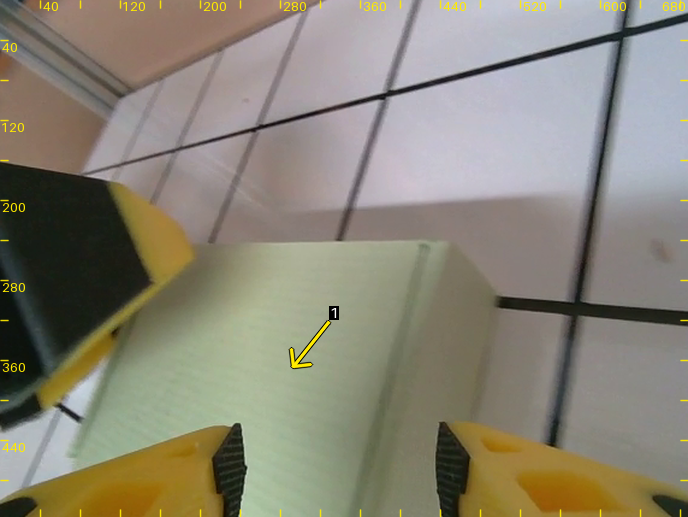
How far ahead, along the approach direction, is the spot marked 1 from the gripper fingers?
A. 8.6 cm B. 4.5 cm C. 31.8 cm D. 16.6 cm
B. 4.5 cm

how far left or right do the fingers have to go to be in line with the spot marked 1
1.3 cm to the left

